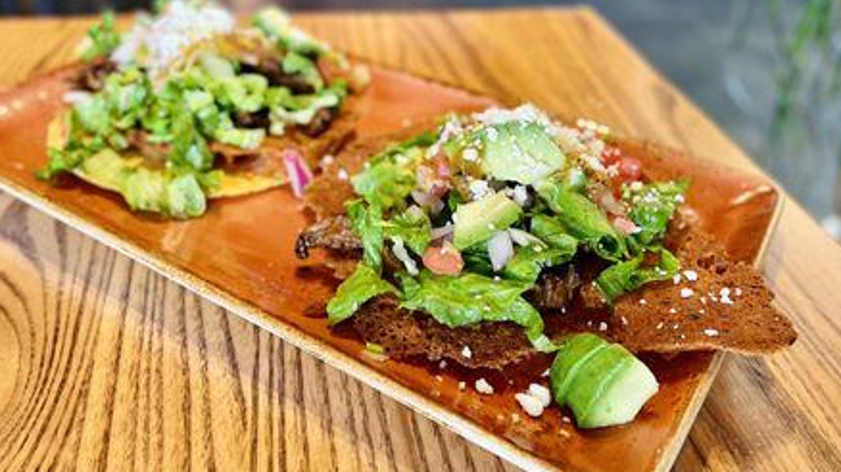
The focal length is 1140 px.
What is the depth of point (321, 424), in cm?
33.8
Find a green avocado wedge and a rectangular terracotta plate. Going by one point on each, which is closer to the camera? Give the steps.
Green avocado wedge: at (600, 382), depth ≈ 31.7 cm
Rectangular terracotta plate: at (285, 290), depth ≈ 37.1 cm
Comparison: 31.7 < 37.1
Closer: green avocado wedge
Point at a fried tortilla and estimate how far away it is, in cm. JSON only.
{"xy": [561, 294], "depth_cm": 35.3}
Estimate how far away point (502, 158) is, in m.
0.358
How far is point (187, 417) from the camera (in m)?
0.338
